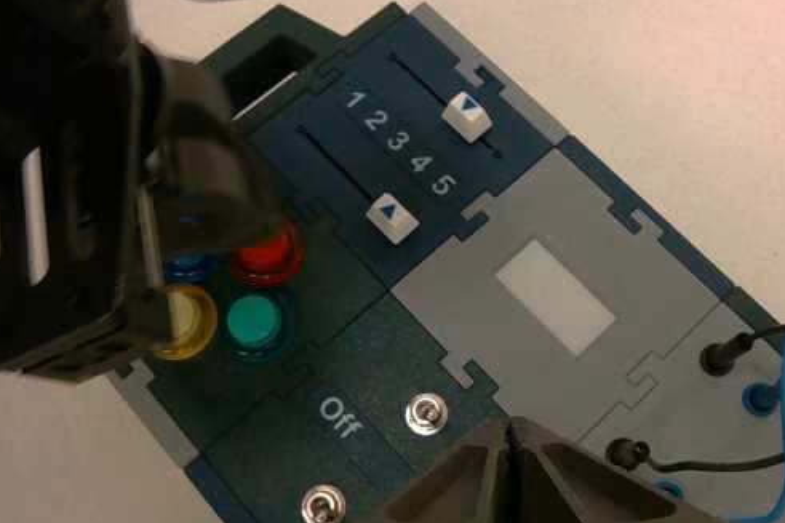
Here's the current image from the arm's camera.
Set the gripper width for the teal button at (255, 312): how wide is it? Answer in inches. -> 0.9 inches
